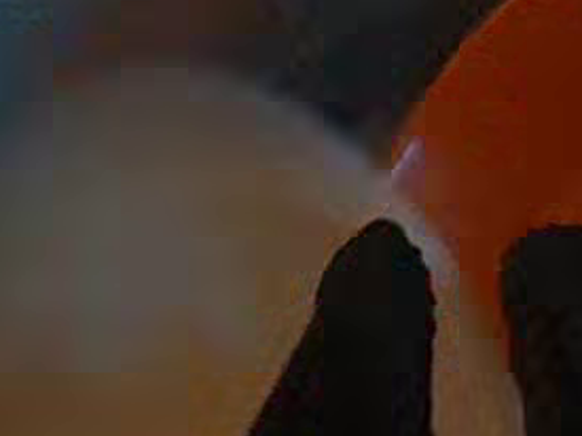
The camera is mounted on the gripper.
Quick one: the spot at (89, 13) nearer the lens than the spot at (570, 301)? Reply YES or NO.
NO

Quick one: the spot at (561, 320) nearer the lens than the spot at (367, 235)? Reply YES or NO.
YES

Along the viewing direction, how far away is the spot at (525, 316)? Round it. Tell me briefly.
Looks like 8 centimetres.

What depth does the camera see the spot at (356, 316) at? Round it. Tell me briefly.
That's 8 centimetres.

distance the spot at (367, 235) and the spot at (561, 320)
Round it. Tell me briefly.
Best guess: 3 centimetres.

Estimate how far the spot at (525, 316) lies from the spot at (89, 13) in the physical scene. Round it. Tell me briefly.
Looks like 29 centimetres.

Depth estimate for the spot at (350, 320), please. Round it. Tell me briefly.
Its depth is about 8 centimetres.

